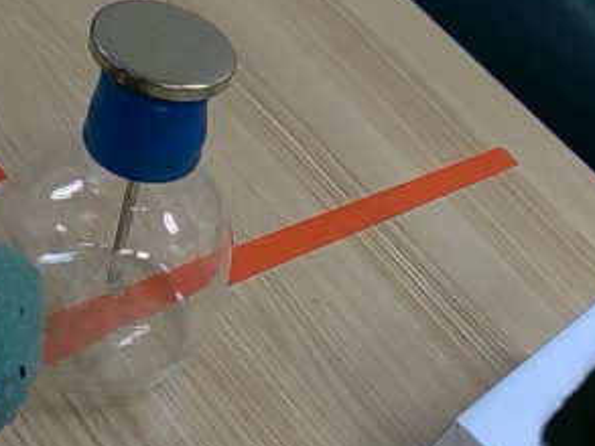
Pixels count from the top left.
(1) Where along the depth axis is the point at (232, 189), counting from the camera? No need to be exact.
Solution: 0.45 metres.
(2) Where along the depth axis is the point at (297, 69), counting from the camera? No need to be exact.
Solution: 0.55 metres.
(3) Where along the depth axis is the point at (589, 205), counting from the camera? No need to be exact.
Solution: 0.55 metres.
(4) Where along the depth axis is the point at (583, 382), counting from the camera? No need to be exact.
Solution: 0.32 metres.
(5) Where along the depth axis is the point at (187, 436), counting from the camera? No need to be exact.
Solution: 0.35 metres.
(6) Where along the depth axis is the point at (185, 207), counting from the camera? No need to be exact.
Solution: 0.31 metres.
